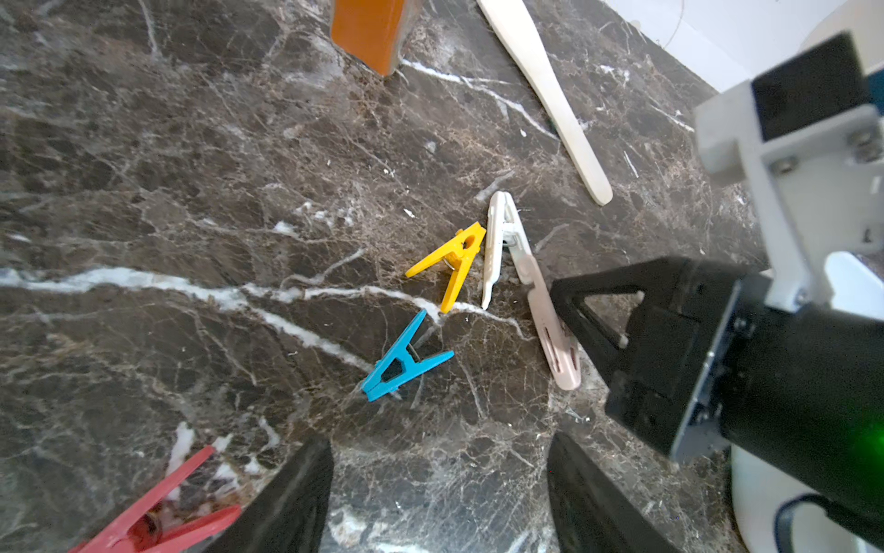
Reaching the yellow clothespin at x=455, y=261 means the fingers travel 0.01m to the right, 0.01m up and 0.11m forward.
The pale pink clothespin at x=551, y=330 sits 0.20m from the camera.
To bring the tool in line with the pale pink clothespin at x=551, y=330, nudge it right.
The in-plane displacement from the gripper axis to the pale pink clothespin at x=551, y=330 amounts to 0.07m to the right and 0.03m down.
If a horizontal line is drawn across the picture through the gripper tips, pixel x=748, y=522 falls below it.
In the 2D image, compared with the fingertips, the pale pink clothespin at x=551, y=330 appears higher.
